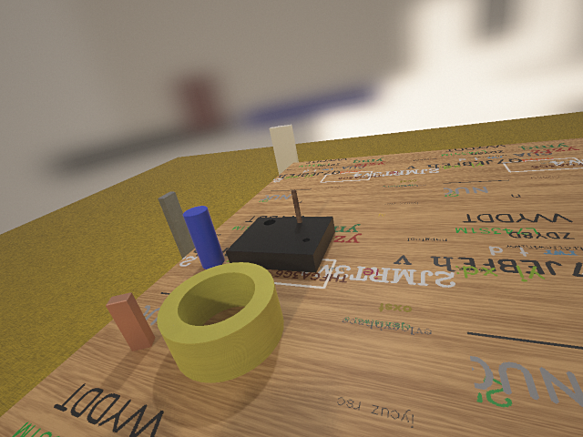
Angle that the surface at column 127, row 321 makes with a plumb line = 0°
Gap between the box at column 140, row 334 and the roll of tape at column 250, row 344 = 2.7 cm
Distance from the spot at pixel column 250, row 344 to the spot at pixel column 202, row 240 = 19.3 cm
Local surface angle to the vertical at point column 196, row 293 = 0°
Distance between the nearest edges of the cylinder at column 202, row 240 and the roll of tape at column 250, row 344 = 8.0 cm
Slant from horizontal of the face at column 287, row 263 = 90°
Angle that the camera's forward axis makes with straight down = 65°
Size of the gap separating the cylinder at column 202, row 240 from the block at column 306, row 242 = 1.8 cm
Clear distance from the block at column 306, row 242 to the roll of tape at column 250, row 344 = 5.2 cm
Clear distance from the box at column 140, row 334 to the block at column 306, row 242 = 13.3 cm
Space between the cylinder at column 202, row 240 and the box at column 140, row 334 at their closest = 12.3 cm
